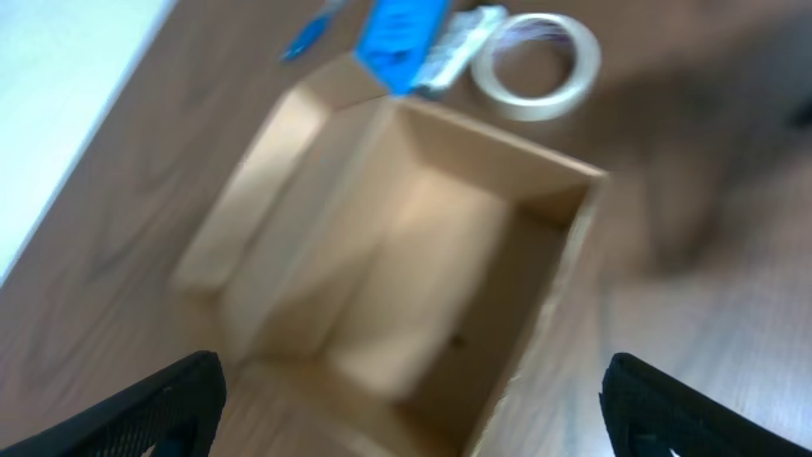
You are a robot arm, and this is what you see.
[INFO] breadth of the tape roll located at (553, 27): 4 inches
[INFO] the box located at (376, 262) distance from viewpoint: 13 inches
[INFO] Distance (the tape roll located at (553, 27), the box located at (376, 262)): 10 inches
[INFO] the tape roll located at (553, 27) camera depth: 14 inches
[INFO] depth at the blue pen located at (314, 29): 17 inches
